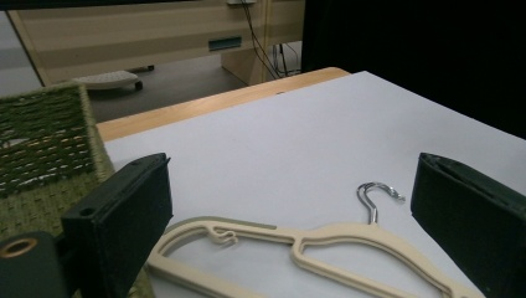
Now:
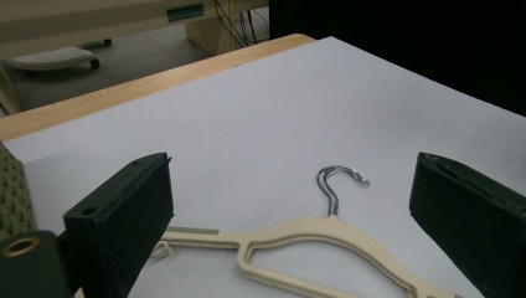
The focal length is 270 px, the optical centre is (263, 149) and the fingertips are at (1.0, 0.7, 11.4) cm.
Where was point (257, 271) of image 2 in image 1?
[310, 261]
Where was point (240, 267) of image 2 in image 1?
[295, 257]
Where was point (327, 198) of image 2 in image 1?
[367, 210]
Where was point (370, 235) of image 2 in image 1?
[407, 242]
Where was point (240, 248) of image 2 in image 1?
[294, 243]
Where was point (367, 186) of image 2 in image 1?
[403, 202]
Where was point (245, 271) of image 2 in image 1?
[300, 261]
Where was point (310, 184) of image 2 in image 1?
[351, 197]
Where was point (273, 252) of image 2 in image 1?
[322, 249]
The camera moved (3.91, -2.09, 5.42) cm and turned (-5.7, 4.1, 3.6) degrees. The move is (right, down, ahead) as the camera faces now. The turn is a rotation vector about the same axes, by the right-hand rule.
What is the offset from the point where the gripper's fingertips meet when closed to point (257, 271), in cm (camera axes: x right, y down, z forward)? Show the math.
Same point in image 1: (310, 261)
Lens distortion: small
With the camera's turn undone = (310, 261) rotated by (5.7, -4.1, -3.6) degrees = (295, 227)
Disparity in y = 227 − 271 = -44 px
Pixels from centre = 227 − 149 = 78 px
Depth = (focal length × move down − pixels from centre × move ahead) / disparity = (270 × (-2.09) − 78 × 5.42) / (-44) = (-564.3 − 422.76) / (-44) = -987.06 / (-44) = 22.4 cm
Right of the camera = (x − centre x) × depth / focal length = (257 − 263) × 22.4 / 270 = -0.5 cm
Down from the camera = (y − centre y) × depth / focal length = (271 − 149) × 22.4 / 270 = 10.1 cm
Offset = (right, down, depth) − fingertips = (-0.5, 10.1, 22.4) − (1.0, 0.7, 11.4) = (-1.5, 9.4, 11.0) cm
If I closed now, would that point be between the fingertips? no
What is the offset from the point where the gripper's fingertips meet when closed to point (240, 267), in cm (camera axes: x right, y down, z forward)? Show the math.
Same point in image 1: (295, 257)
Lens distortion: small
With the camera's turn undone = (295, 257) rotated by (5.7, -4.1, -3.6) degrees = (280, 225)
Disparity in y = 225 − 267 = -42 px
Pixels from centre = 225 − 149 = 76 px
Depth = (focal length × move down − pixels from centre × move ahead) / disparity = (270 × (-2.09) − 76 × 5.42) / (-42) = (-564.3 − 411.92) / (-42) = -976.22 / (-42) = 23.2 cm
Right of the camera = (x − centre x) × depth / focal length = (240 − 263) × 23.2 / 270 = -2.0 cm
Down from the camera = (y − centre y) × depth / focal length = (267 − 149) × 23.2 / 270 = 10.1 cm
Offset = (right, down, depth) − fingertips = (-2.0, 10.1, 23.2) − (1.0, 0.7, 11.4) = (-3.0, 9.4, 11.8) cm
If I closed now, would that point be between the fingertips? no
